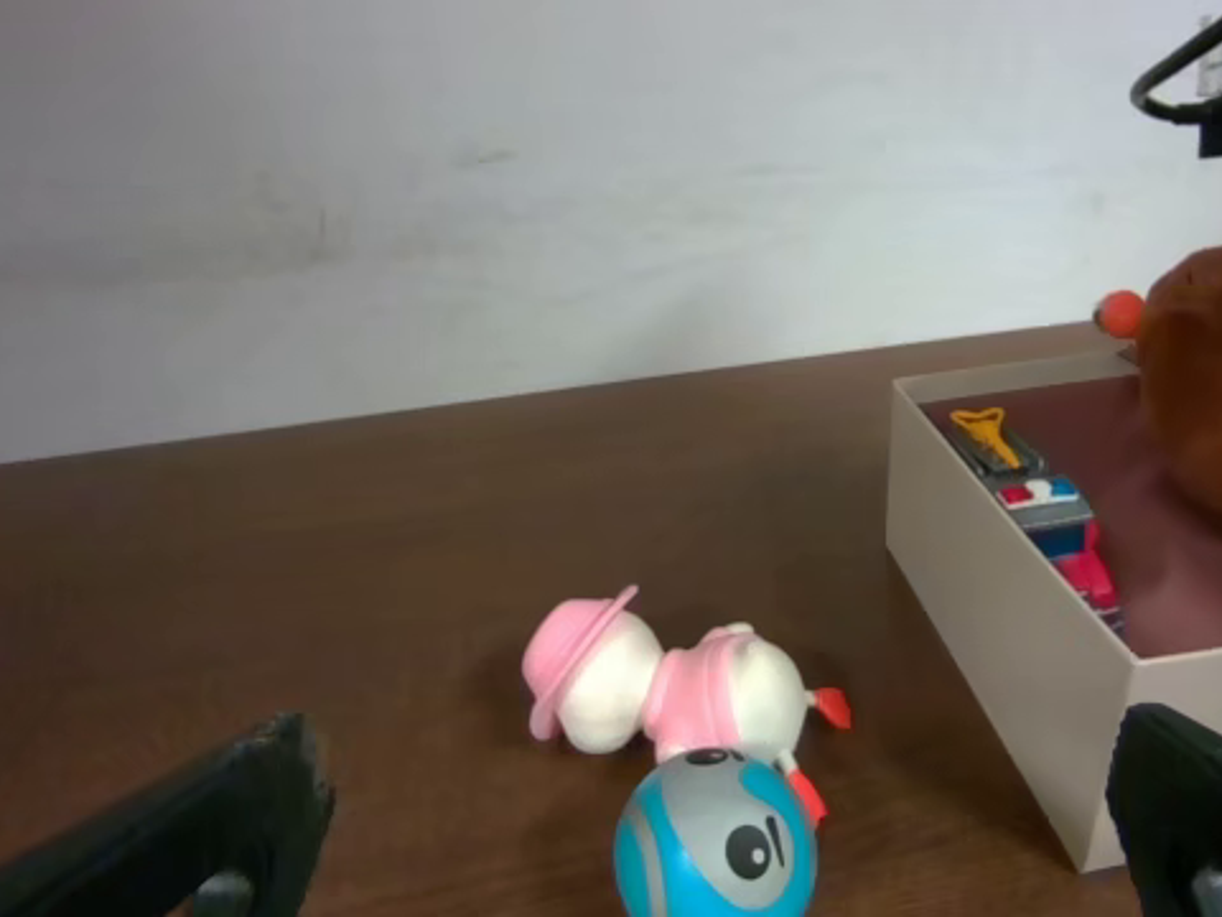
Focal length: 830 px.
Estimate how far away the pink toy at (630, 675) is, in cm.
30.2
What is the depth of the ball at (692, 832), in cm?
23.3
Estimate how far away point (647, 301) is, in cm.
61.0
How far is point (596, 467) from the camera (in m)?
0.518
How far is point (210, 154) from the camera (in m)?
0.514
